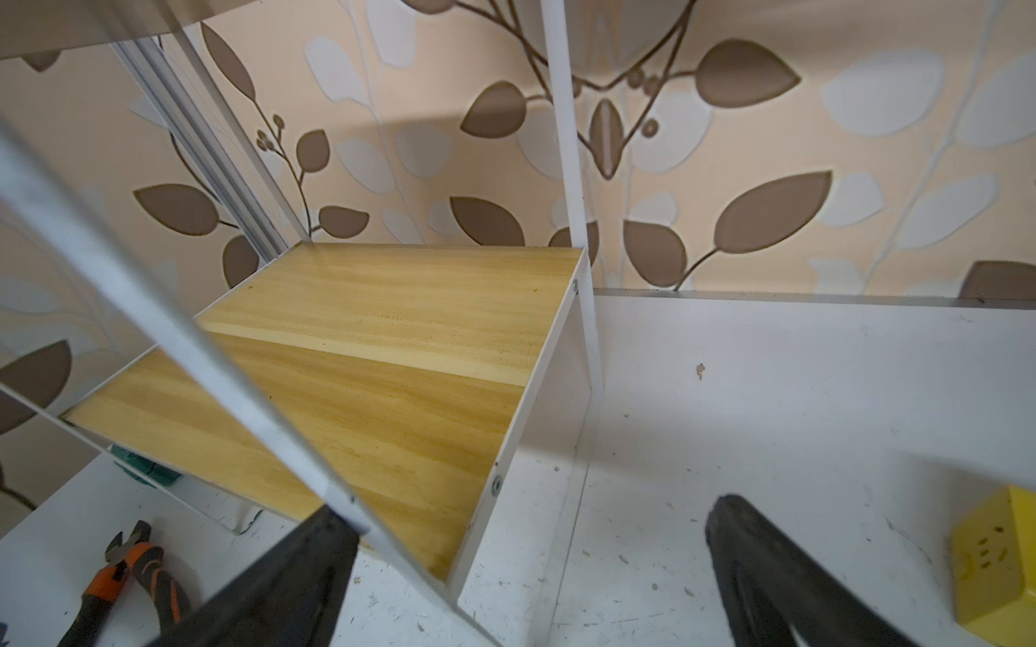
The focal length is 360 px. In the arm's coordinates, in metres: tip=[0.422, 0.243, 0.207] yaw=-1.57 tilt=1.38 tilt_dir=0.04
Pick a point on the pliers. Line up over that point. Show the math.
Pliers: pixel (135, 558)
Where the gripper would land: below the picture
Error right in the picture ≈ -0.381 m
Error up in the picture ≈ 0.080 m
Picture right, in the arm's axes = (cos(yaw), sin(yaw)) = (cos(-1.57), sin(-1.57)) = (0.001, -1.000)
Picture up, in the arm's axes = (-sin(yaw), cos(yaw)) = (1.000, 0.001)
Move = error right * picture right + error up * picture up = -0.381 * (0.001, -1.000) + 0.080 * (1.000, 0.001) = (0.080, 0.381) m
Target = tip + move = (0.422, 0.243) + (0.080, 0.381) = (0.502, 0.624) m
Length of the move = sqrt(0.080^2 + 0.381^2) = 0.389 m
Lined up before the move (within 0.02 m)? 0.389 >= 0.02, so no
